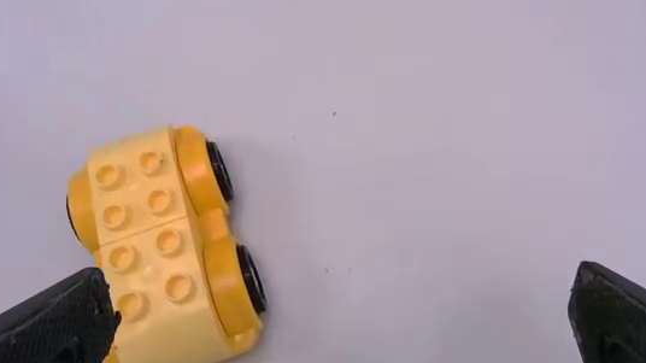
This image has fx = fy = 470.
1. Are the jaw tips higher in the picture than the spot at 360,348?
yes
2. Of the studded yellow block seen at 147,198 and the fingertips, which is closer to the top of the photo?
the studded yellow block seen at 147,198
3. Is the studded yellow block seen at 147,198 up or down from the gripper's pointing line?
down
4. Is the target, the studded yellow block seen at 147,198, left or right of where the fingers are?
left
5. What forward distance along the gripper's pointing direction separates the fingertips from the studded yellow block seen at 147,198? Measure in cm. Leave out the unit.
6.9
